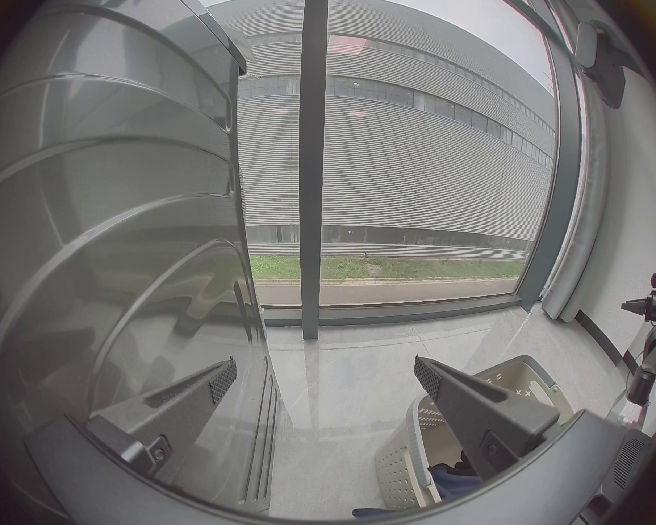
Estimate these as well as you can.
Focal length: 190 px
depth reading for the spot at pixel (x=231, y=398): 0.198 m
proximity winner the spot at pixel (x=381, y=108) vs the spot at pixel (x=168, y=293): the spot at pixel (x=168, y=293)
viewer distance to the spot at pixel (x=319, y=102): 0.408 m
